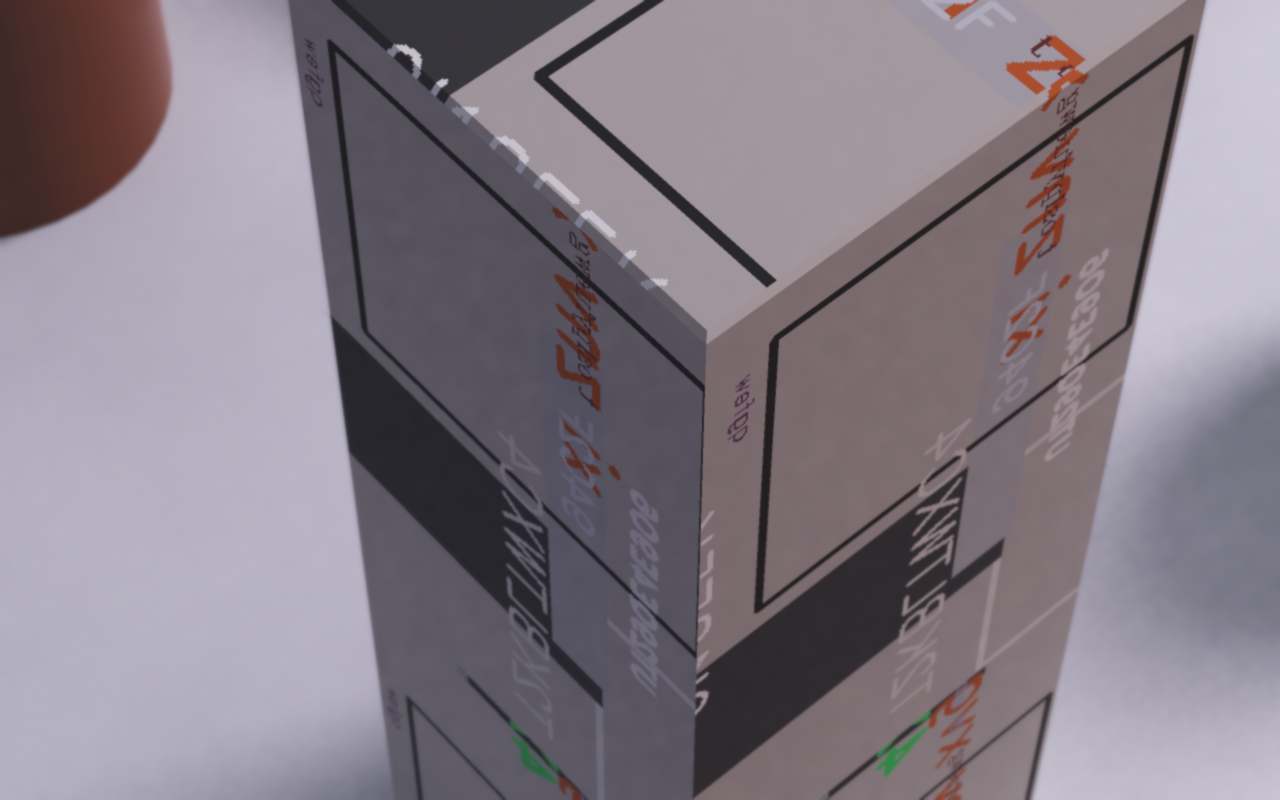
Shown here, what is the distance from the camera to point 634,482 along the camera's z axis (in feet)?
1.14

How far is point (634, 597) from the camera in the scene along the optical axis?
0.37 m

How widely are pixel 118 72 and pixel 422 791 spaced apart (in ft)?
0.50

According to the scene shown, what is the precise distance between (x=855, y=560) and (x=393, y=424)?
0.06 meters

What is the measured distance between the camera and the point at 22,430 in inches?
21.62

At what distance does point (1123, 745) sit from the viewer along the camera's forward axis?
0.51 m

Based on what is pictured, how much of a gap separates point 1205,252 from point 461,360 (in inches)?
9.38

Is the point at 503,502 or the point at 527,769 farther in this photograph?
the point at 527,769

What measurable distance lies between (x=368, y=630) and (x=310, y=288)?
72 mm

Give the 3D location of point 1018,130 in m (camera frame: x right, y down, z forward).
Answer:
(0.039, -0.028, 0.330)

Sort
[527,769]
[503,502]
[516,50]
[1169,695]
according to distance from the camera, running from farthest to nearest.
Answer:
[1169,695] > [527,769] > [503,502] > [516,50]

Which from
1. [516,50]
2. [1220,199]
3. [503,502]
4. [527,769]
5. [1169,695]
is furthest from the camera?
[1220,199]

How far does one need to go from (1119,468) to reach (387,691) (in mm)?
145

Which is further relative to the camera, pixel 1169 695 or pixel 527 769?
pixel 1169 695

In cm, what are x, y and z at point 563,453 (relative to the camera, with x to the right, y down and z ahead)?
(-0.9, 0.6, 35.9)

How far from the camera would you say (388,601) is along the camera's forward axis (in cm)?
44.3

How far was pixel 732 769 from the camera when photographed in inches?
15.47

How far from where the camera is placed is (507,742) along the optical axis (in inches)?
17.18

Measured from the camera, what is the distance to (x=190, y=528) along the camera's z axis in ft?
1.76

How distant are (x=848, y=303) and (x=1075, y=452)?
3.31 inches

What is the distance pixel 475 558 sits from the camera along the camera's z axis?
15.87 inches

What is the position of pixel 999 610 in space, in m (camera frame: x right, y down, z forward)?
(0.048, 0.028, 0.423)

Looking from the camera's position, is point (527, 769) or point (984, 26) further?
point (527, 769)
